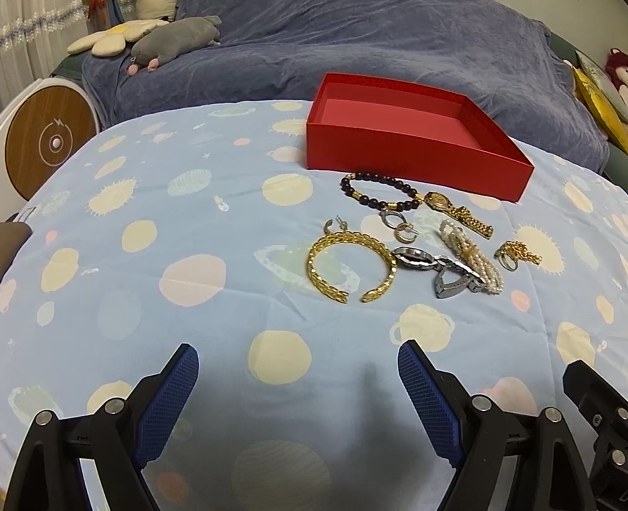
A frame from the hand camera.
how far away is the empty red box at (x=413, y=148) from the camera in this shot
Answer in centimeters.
23.9 centimeters
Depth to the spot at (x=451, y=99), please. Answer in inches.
15.2 inches
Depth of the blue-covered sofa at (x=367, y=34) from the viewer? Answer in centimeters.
90.4 centimeters
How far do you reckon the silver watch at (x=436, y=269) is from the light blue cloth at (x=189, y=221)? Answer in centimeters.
19.8 centimeters
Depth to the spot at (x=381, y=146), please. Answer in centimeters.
24.4 centimeters
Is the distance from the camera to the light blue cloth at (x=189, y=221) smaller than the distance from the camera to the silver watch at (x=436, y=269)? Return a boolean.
False
